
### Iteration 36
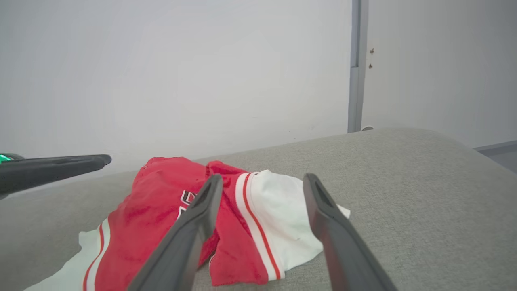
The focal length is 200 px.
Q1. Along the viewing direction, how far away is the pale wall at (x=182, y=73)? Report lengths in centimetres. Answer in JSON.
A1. {"value_cm": 47.4}

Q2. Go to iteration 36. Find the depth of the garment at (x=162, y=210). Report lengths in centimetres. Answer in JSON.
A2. {"value_cm": 21.5}

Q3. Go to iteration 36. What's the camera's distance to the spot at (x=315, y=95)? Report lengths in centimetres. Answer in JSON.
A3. {"value_cm": 51.6}


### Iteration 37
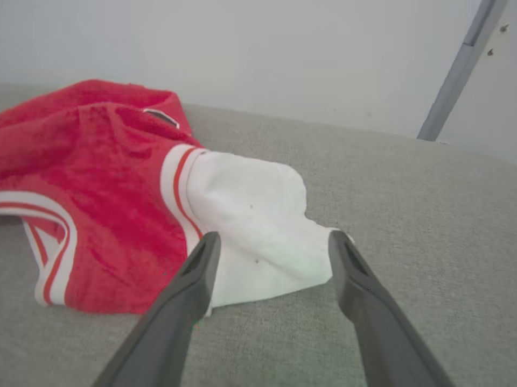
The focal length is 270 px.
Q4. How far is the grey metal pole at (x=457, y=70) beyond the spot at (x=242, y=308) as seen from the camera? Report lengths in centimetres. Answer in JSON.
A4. {"value_cm": 27.8}

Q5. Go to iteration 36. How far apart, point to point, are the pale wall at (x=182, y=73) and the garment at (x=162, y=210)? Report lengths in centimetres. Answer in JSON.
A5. {"value_cm": 36.2}

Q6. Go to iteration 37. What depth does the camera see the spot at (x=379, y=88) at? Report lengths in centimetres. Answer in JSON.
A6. {"value_cm": 45.3}

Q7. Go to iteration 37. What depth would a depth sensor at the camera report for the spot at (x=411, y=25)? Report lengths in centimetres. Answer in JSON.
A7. {"value_cm": 38.6}

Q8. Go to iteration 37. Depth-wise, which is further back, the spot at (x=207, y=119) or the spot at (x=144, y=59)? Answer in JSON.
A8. {"value": "spot at (x=144, y=59)"}

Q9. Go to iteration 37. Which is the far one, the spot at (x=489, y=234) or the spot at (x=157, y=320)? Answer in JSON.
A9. {"value": "spot at (x=489, y=234)"}

